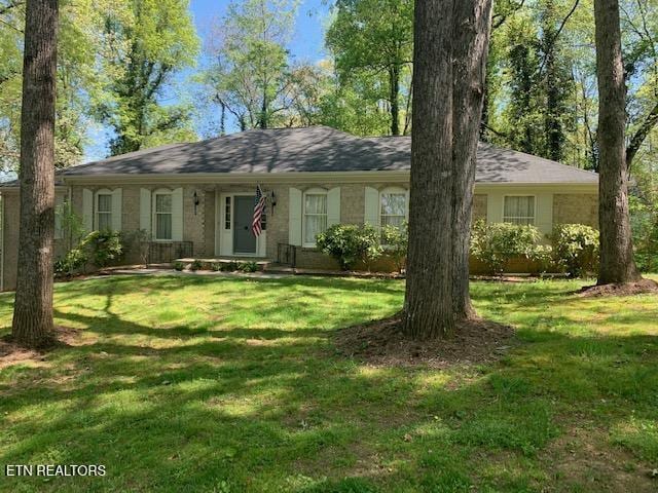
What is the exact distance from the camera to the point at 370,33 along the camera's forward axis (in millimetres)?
24938

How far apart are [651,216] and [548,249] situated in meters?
8.77

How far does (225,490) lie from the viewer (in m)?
2.75

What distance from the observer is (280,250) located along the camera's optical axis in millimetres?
14133

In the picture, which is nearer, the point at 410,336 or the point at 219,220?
the point at 410,336

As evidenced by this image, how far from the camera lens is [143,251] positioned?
14.9 metres

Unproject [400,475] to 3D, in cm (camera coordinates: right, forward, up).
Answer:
(43, 287, -139)

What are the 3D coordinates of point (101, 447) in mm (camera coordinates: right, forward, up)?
(-1658, 3451, -1464)

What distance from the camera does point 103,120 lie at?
90.7 ft

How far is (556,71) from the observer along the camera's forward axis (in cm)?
2278

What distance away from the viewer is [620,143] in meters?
8.38

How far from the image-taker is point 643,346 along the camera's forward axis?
16.9ft

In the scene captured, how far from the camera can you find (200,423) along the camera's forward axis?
3.70 metres

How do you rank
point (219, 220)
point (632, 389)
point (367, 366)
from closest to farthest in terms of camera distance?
point (632, 389)
point (367, 366)
point (219, 220)

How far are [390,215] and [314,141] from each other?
4518mm

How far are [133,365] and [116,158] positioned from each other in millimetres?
13212

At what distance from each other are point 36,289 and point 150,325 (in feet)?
5.98

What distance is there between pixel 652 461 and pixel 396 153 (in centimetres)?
1191

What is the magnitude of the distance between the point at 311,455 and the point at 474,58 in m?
5.34

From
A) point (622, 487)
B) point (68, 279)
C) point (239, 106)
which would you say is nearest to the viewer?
point (622, 487)

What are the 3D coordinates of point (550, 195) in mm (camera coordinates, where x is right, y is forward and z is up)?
(5877, 12570, 1350)

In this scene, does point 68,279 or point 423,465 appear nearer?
point 423,465

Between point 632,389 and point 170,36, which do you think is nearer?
point 632,389
